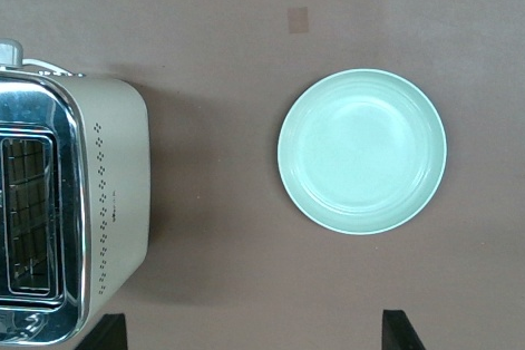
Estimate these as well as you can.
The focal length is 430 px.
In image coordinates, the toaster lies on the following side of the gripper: left.
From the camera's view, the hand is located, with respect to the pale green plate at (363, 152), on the left.
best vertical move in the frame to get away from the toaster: down
